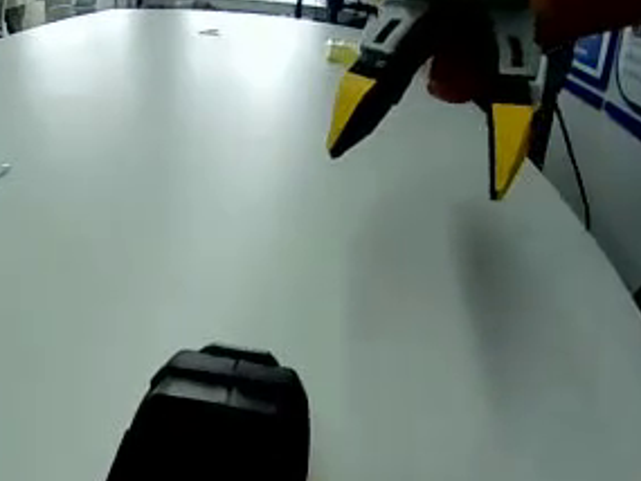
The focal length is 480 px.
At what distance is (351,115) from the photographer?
0.785ft

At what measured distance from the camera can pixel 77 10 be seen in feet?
13.28

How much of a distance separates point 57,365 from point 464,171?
0.45 metres

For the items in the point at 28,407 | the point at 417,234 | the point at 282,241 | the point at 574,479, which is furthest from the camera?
the point at 417,234

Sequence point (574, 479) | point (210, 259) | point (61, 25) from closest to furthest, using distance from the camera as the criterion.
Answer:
point (574, 479)
point (210, 259)
point (61, 25)

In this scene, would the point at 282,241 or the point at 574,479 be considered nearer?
the point at 574,479

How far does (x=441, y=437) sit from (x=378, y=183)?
27.3 centimetres

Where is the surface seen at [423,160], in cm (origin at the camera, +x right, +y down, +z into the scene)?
(11.7, -8.9, 51.9)

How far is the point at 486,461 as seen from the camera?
19.9cm

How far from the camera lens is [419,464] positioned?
0.634 feet

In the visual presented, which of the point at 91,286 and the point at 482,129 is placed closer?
the point at 91,286

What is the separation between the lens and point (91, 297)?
24.1 cm

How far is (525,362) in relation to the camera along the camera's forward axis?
0.867 feet

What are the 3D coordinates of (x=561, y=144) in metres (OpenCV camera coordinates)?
(1.314, -0.524, 2.301)

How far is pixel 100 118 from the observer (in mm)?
488

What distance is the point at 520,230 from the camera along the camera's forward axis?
1.369 feet

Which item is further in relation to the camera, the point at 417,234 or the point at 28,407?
the point at 417,234

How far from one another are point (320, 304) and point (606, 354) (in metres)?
0.21

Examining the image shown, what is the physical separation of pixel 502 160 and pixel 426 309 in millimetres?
113

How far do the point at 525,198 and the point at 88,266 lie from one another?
435 mm

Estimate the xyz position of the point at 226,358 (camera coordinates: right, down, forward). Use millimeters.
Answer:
(-23, 29, 113)

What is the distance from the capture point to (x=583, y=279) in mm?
367

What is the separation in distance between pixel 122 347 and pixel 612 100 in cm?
237.9
